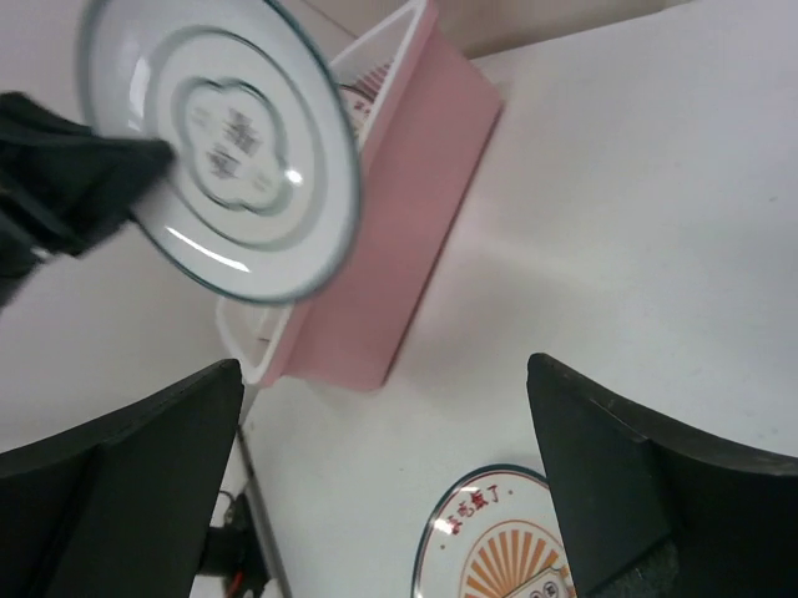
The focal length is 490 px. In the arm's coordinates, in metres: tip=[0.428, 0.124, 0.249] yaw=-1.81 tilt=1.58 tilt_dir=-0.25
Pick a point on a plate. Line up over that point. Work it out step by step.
Plate: pixel (256, 208)
Going straight down, the gripper lands at: (716, 513)
Offset right in the image ≈ -0.083 m
Offset up in the image ≈ 0.135 m
Image right, in the arm's axes = (cos(yaw), sin(yaw)) = (cos(-1.81), sin(-1.81)) = (-0.237, -0.972)
Image up, in the arm's axes = (-sin(yaw), cos(yaw)) = (0.972, -0.237)
Move = offset right · image right + offset up · image up = -0.083 · (-0.237, -0.972) + 0.135 · (0.972, -0.237) = (0.151, 0.049) m
Target = tip + move = (0.428, 0.124) + (0.151, 0.049) = (0.579, 0.173) m
Length of the move = √(0.151² + 0.049²) = 0.159 m
Lined up before the move (within 0.02 m)? 0.159 ≥ 0.02, so no
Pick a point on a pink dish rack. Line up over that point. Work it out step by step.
Pink dish rack: pixel (425, 136)
Going straight down, the gripper lands at: (716, 513)
Offset right in the image ≈ -0.094 m
Offset up in the image ≈ 0.381 m
Image right, in the arm's axes = (cos(yaw), sin(yaw)) = (cos(-1.81), sin(-1.81)) = (-0.237, -0.972)
Image up, in the arm's axes = (-sin(yaw), cos(yaw)) = (0.972, -0.237)
Move = offset right · image right + offset up · image up = -0.094 · (-0.237, -0.972) + 0.381 · (0.972, -0.237) = (0.393, 0.001) m
Target = tip + move = (0.428, 0.124) + (0.393, 0.001) = (0.821, 0.125) m
Length of the move = √(0.393² + 0.001²) = 0.393 m
Lined up before the move (within 0.02 m)? 0.393 ≥ 0.02, so no
